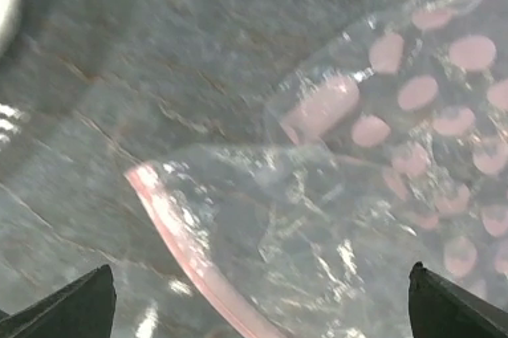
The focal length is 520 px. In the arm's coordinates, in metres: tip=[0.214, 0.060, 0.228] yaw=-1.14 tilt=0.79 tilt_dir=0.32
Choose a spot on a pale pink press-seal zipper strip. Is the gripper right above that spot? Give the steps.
Pale pink press-seal zipper strip: at (199, 269)
Going straight down, the gripper lands at: (226, 215)
Offset right in the picture ≈ -0.018 m
Offset up in the picture ≈ -0.028 m
Picture right, in the arm's axes = (cos(yaw), sin(yaw)) = (cos(-1.14), sin(-1.14)) = (0.418, -0.909)
Picture up, in the arm's axes = (-sin(yaw), cos(yaw)) = (0.909, 0.418)
Move = offset right × picture right + offset up × picture up = -0.018 × (0.418, -0.909) + (-0.028) × (0.909, 0.418) = (-0.033, 0.005) m
New position = tip + move = (0.214, 0.060) + (-0.033, 0.005) = (0.181, 0.065) m
Length of the move = √((-0.033)² + 0.005²) = 0.033 m
Lined up (within 0.02 m)? 0.033 ≥ 0.02, so no
